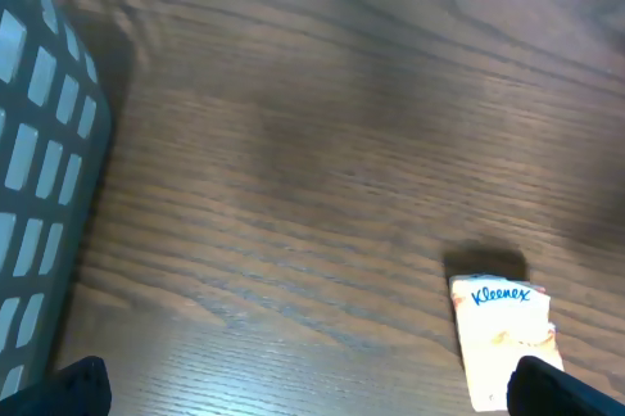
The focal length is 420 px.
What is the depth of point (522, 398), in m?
0.089
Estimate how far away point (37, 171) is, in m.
0.178
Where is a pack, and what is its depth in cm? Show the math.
Position in the image: (499, 337)
Opposite edges: (459, 347), (555, 327)
Size in the image = sqrt((555 - 459)**2 + (347 - 327)**2) = 98 px
Physical size ~ 5.3 cm
Depth = focal length * physical size / size in the image = 420 * 5.3 / 98 = 22.7 cm
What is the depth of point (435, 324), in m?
0.258
